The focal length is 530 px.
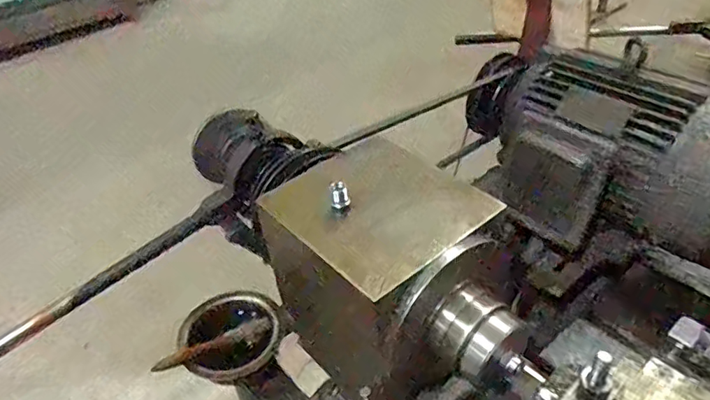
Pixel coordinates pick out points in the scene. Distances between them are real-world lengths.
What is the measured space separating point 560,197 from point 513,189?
0.185 ft

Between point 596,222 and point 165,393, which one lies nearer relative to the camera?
point 596,222

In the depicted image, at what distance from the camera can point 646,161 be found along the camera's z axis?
573mm

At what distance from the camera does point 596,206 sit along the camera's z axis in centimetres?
60.3

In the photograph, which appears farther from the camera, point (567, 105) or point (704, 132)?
point (567, 105)

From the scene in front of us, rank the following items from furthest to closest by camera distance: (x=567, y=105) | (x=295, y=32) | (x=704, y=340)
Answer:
(x=295, y=32) → (x=567, y=105) → (x=704, y=340)

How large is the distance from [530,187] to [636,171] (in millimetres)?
114

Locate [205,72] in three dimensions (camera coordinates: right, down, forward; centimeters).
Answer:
(-21.3, -18.2, 75.7)

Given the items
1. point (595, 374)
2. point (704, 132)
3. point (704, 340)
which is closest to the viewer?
point (595, 374)

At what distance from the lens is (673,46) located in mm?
1327

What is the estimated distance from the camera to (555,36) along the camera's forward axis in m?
0.908

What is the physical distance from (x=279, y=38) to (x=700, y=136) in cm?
60.2

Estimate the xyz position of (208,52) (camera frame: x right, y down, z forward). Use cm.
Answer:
(-20.6, -20.7, 74.8)

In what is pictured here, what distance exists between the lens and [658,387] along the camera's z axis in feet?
1.516

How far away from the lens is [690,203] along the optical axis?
1.866ft

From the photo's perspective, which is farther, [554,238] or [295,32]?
[295,32]

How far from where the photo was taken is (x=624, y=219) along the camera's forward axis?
60.3 centimetres

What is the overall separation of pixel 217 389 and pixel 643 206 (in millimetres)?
1211

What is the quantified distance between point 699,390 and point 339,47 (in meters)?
0.782

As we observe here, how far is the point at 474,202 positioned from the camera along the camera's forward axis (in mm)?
471

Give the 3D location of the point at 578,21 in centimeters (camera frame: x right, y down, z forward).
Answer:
(36.7, -29.4, 87.3)

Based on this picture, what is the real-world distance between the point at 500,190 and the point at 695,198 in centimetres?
20.5

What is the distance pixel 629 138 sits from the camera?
1.967ft
